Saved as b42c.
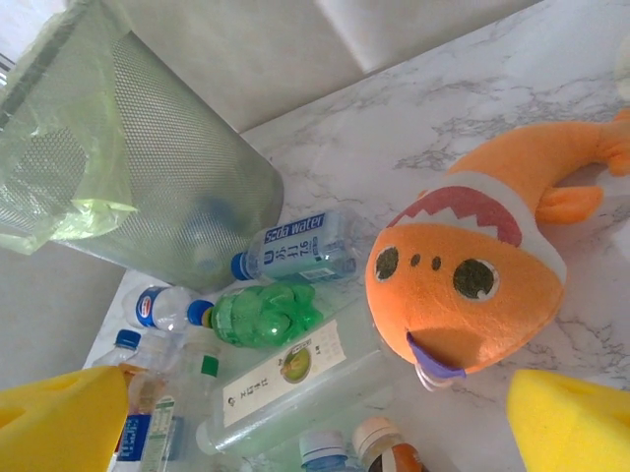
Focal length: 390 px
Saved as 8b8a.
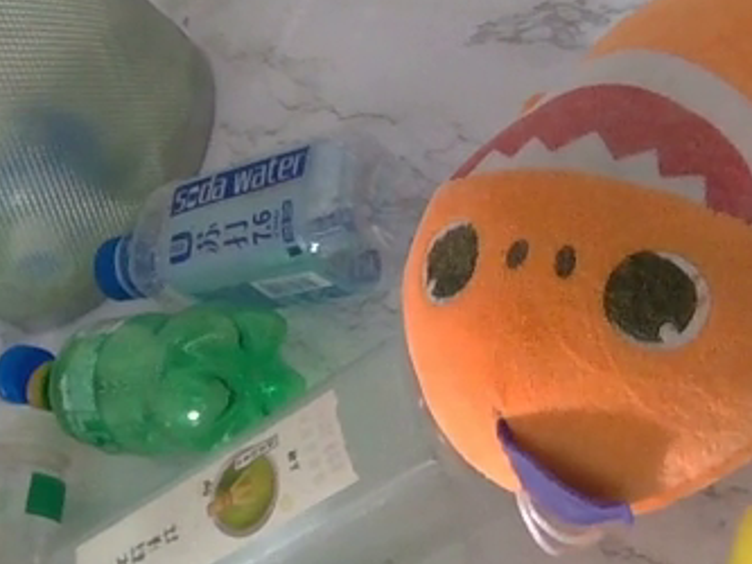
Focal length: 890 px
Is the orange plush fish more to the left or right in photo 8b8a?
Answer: right
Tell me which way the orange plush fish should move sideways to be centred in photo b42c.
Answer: left
